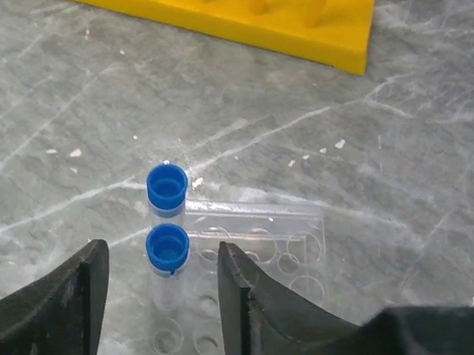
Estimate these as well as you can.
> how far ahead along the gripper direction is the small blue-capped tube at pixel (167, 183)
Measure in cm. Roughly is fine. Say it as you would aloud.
One centimetre
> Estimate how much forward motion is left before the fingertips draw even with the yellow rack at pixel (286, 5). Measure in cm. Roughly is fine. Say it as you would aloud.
Seventeen centimetres
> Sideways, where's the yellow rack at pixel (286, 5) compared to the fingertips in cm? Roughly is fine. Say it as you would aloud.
Right: seven centimetres
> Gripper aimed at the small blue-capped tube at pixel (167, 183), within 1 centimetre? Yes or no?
No
